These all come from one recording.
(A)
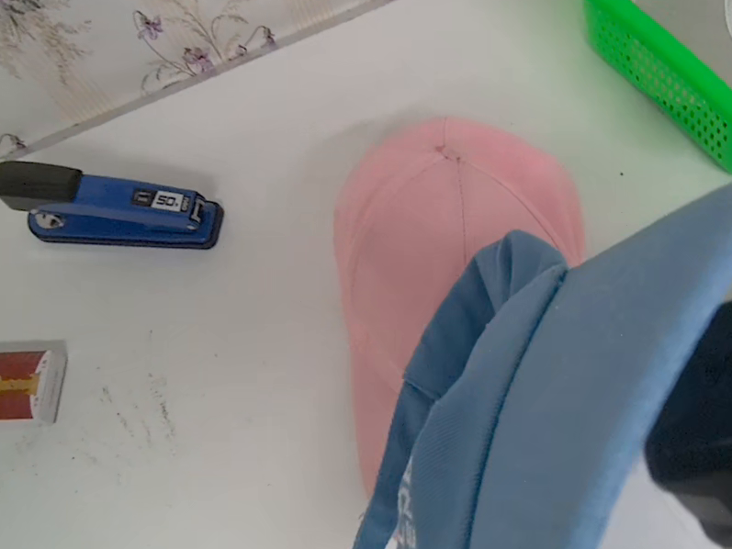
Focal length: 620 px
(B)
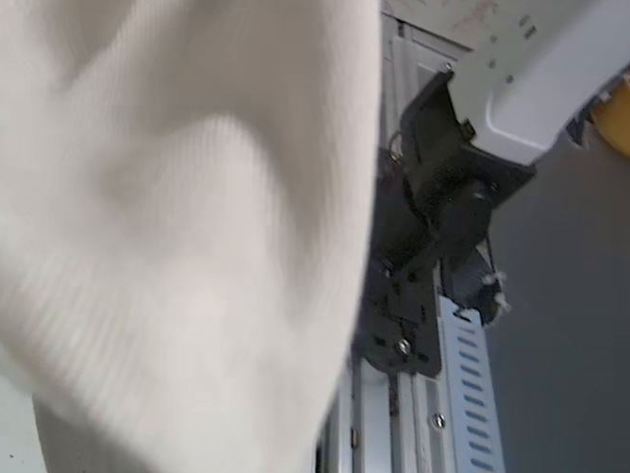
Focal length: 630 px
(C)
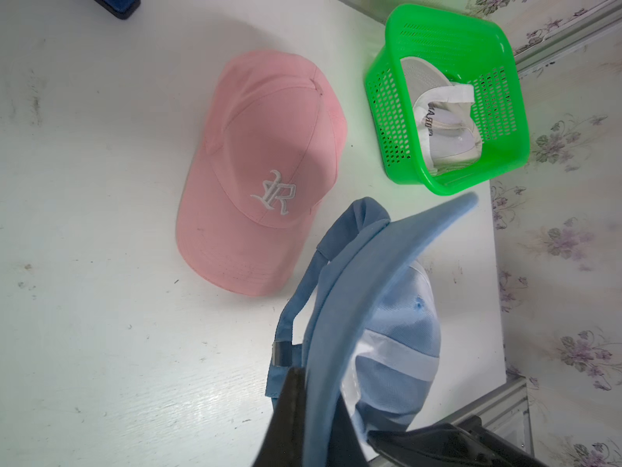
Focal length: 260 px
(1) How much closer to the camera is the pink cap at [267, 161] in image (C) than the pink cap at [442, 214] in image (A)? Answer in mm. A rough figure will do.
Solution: 92 mm
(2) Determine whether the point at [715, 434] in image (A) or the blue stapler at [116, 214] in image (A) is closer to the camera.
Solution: the point at [715, 434] in image (A)
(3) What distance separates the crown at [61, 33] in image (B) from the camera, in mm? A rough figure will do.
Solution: 129 mm
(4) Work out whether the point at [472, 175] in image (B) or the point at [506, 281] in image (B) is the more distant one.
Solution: the point at [506, 281] in image (B)
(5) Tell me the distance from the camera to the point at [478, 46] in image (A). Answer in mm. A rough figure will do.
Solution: 536 mm
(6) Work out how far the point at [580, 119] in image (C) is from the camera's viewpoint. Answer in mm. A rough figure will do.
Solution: 574 mm
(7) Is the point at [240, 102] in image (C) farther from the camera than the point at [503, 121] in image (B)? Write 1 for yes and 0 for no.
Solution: 0
